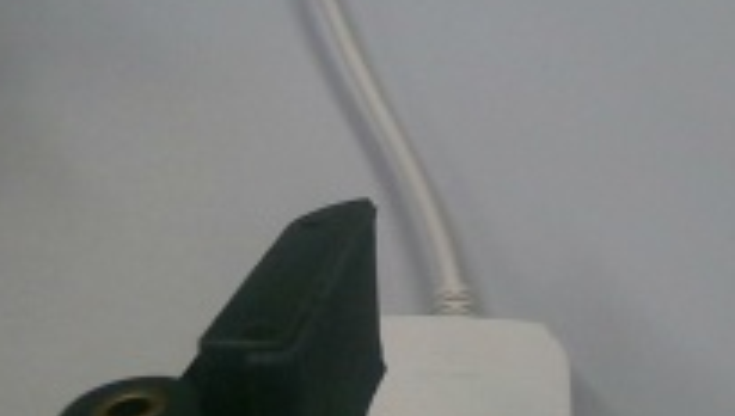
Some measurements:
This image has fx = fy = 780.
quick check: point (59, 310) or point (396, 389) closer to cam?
Point (396, 389).
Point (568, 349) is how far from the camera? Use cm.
Around 25.1 centimeters.
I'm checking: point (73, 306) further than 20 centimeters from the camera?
Yes.
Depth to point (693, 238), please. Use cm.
Around 27.3 centimeters.
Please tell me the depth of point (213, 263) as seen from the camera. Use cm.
Around 28.4 centimeters.
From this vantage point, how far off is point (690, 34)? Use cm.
Around 34.2 centimeters.
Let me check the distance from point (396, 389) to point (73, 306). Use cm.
Around 12.3 centimeters.
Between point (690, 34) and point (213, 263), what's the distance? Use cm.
Around 23.2 centimeters.
